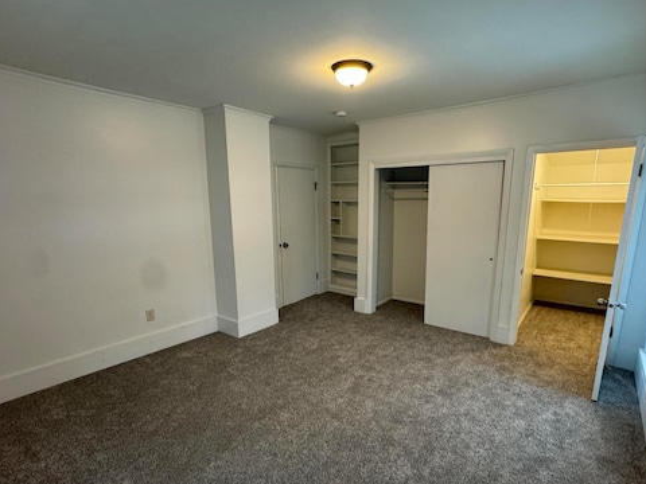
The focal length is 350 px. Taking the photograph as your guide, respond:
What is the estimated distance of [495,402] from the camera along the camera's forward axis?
2.43 m

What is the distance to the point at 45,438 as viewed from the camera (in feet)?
7.32

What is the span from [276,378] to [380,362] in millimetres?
954

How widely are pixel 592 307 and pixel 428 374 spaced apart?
316 cm

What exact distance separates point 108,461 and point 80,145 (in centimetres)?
240

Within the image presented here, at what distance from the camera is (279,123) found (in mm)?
4447

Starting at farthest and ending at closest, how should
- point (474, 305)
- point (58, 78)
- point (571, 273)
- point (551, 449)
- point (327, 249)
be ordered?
1. point (327, 249)
2. point (571, 273)
3. point (474, 305)
4. point (58, 78)
5. point (551, 449)

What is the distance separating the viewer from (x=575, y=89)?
286 centimetres

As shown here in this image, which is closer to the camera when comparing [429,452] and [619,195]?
[429,452]

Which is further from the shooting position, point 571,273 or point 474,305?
point 571,273

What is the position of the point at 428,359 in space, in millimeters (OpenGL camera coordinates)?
(1004, -1119, -3142)

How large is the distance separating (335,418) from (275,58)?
8.10 ft

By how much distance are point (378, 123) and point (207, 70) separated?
210cm

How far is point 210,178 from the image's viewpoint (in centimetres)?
384

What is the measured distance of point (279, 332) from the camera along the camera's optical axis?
3.90 meters

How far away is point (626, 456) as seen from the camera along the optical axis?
185 cm

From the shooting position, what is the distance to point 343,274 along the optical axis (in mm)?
5514

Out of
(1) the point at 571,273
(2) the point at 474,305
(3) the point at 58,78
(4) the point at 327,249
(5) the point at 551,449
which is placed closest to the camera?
(5) the point at 551,449

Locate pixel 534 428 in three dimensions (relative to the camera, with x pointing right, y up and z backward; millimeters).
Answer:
(1415, -1244, -2140)

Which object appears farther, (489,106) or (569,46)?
(489,106)

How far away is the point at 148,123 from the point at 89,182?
30.3 inches

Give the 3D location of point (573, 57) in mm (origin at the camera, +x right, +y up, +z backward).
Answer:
(1671, 1217, -2301)

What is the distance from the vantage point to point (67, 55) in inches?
95.8
